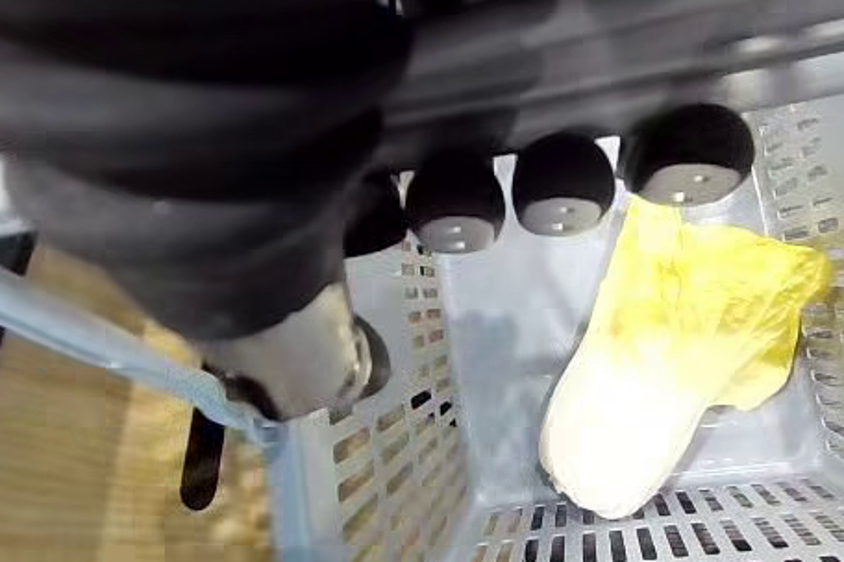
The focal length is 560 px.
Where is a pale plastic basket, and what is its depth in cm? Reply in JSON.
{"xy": [406, 555], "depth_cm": 25.2}
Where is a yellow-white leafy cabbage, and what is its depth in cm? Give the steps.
Pixel: (667, 348)
Edges: (619, 516), (734, 228)
Size in the image = sqrt((734 - 619)^2 + (516 - 228)^2) = 310 px
Actual size ≈ 16.2 cm
Distance from the camera = focal length * actual size / size in the image = 560 * 16.2 / 310 = 29.3 cm
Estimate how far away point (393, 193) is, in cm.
11.0
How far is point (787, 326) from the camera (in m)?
0.284
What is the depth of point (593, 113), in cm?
8.8
